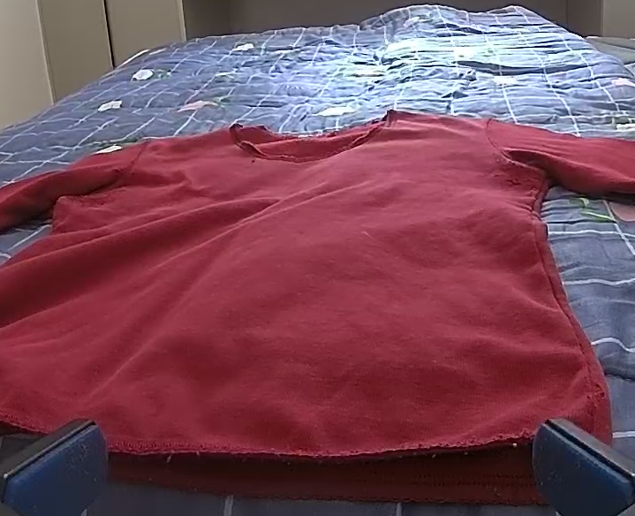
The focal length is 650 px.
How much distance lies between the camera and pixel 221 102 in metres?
0.90

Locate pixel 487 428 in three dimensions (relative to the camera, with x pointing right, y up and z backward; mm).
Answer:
(68, -68, -253)

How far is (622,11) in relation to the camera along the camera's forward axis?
6.080ft

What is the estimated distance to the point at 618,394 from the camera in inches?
10.89

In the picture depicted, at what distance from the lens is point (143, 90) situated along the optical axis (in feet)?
3.49

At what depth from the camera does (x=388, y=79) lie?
96.1cm

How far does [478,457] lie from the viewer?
245 mm

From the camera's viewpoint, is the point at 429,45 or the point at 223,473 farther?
the point at 429,45

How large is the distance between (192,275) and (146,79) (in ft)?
2.80

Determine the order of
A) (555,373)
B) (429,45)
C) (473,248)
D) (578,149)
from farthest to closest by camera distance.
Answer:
(429,45), (578,149), (473,248), (555,373)

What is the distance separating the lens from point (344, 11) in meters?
2.15

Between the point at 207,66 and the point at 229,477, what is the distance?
106.6 centimetres

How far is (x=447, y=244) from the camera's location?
16.31 inches

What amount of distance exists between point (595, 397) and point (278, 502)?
0.14 m

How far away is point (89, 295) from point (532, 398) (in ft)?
0.92

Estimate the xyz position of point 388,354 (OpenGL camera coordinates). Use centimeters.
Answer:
(3.3, -4.5, -30.3)

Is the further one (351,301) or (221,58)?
(221,58)

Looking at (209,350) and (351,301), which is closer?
(209,350)

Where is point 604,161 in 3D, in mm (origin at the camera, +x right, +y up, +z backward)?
(248, 84, -530)

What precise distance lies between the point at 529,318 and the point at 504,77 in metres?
0.68

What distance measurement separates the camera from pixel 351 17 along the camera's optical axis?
2.15 metres

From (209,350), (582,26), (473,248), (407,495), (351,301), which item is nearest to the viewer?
(407,495)

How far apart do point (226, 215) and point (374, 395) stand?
10.38 inches
